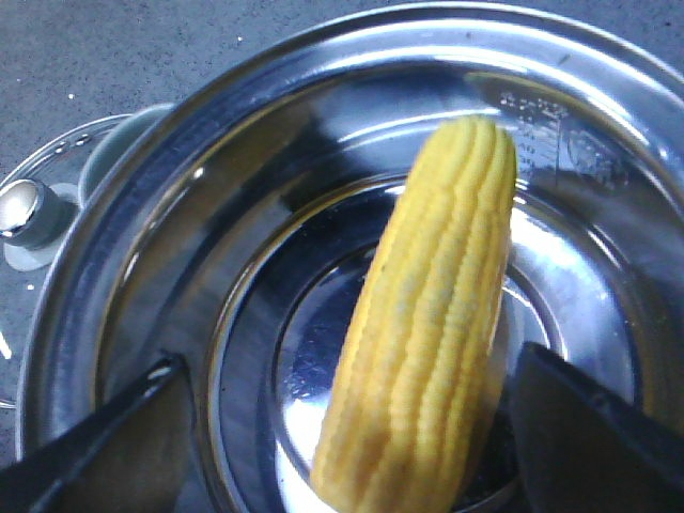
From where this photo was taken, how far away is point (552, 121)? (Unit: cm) 18.6 cm.
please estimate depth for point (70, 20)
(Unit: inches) 21.5 in.
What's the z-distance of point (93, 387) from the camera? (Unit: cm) 18.6 cm.
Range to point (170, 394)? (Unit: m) 0.097 m.
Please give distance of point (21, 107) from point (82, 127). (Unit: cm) 9.8 cm.
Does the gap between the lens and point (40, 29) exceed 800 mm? No.
